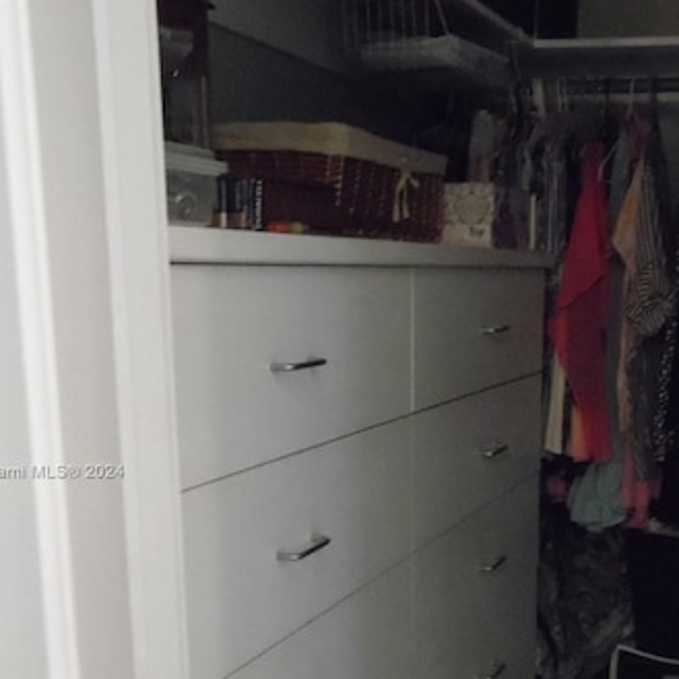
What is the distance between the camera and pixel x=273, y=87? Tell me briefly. Approximately 2.62 m.
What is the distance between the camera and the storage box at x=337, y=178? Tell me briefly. Approximately 2.24 m.
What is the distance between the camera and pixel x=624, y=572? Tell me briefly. Approximately 3.20 m.
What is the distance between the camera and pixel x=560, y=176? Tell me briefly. Approximately 2.94 m.
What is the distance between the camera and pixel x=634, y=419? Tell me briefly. Approximately 2.93 m.
